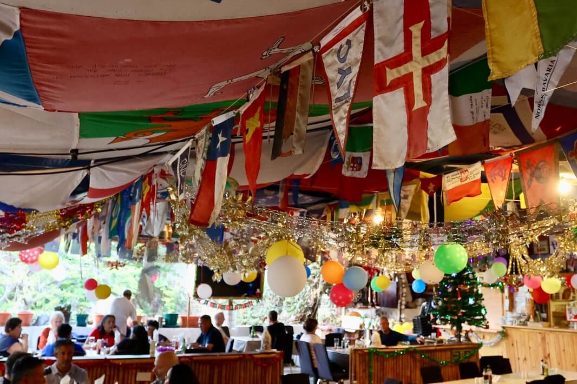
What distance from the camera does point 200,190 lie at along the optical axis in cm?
485

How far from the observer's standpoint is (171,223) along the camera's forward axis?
8.40 meters

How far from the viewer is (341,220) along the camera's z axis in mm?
8492

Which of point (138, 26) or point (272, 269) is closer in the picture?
point (138, 26)

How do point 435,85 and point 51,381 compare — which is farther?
point 51,381

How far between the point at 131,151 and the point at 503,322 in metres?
11.6

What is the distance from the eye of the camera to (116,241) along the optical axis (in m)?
11.3

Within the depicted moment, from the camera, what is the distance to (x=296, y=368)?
12704 millimetres

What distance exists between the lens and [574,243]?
8172 mm

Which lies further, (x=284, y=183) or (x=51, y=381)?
(x=284, y=183)

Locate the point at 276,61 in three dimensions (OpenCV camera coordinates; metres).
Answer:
(-0.07, -0.81, 3.37)

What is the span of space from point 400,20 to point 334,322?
15867 millimetres

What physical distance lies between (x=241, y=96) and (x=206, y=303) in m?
12.4

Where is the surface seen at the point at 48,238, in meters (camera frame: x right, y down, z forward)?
(-5.21, 0.99, 12.36)

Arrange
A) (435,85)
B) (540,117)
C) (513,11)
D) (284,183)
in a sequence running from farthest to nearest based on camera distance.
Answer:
(284,183) > (540,117) > (435,85) > (513,11)

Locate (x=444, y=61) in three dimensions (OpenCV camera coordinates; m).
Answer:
(0.65, -0.54, 2.24)

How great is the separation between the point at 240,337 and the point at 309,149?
10272 mm

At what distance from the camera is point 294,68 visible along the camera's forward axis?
3632mm

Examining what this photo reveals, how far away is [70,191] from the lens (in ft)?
22.7

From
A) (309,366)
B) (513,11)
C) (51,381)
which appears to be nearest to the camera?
(513,11)

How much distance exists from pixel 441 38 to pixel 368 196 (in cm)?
663

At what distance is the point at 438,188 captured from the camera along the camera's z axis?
804 cm

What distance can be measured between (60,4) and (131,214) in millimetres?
5983
